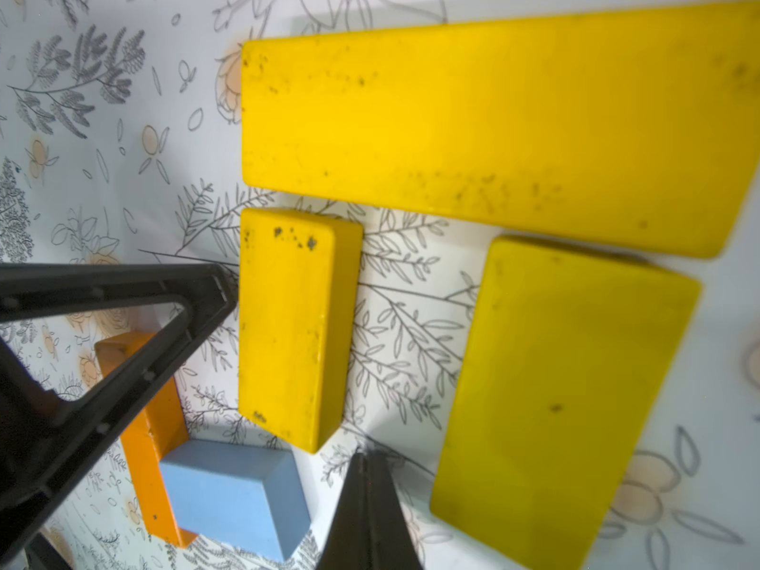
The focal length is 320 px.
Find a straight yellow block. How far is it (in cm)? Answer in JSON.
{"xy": [299, 250], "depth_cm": 7.8}
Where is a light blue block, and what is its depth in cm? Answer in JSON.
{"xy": [236, 495], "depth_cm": 11.1}
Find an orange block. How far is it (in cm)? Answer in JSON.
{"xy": [154, 434], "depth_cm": 13.0}
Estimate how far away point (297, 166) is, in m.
0.07
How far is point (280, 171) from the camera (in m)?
0.08
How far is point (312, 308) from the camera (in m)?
0.08
